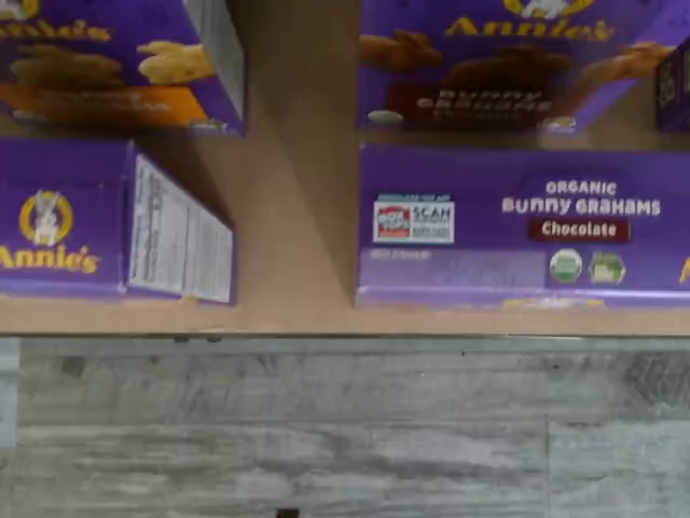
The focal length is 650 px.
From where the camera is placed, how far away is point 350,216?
1.323 ft

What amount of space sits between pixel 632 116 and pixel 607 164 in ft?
0.758

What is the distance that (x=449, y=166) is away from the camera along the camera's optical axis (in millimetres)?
202

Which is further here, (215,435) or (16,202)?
(215,435)

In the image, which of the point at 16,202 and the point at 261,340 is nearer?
the point at 16,202

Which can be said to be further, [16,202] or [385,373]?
[385,373]

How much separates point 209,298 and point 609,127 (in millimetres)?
265

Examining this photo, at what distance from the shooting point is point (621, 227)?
7.91 inches

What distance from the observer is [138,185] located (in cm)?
21.0

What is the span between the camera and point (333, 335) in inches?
16.20

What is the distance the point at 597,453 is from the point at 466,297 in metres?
0.300

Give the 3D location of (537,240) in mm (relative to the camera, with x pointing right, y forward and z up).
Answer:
(56, 200, 9)

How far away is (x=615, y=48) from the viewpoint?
287 millimetres

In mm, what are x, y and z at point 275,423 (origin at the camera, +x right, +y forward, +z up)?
(-56, 460, -108)

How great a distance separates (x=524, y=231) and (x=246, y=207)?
9.28 inches

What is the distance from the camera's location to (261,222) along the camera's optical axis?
1.317 feet

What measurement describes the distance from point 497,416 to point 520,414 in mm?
16

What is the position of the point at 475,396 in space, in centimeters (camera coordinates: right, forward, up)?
(8.7, 46.4, -8.9)

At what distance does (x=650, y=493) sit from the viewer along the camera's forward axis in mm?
459

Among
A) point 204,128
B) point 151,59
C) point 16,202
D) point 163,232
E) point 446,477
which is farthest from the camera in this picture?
point 446,477

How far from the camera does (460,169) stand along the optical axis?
7.96 inches

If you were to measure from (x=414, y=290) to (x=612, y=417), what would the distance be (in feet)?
1.066

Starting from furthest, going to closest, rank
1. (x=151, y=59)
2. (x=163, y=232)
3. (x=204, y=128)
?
(x=204, y=128) > (x=151, y=59) > (x=163, y=232)
